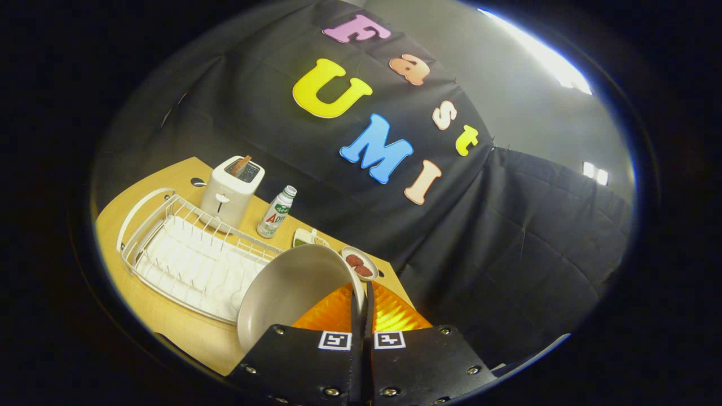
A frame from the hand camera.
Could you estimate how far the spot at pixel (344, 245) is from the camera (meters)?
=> Around 0.813m
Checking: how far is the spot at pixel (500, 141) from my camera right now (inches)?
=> Around 43.3in
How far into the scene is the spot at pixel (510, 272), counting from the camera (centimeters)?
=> Around 71.2cm
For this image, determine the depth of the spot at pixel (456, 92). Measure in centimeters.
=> Around 82.5cm
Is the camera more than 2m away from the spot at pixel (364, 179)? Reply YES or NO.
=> NO
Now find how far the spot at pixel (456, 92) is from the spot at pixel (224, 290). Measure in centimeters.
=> Around 146.4cm
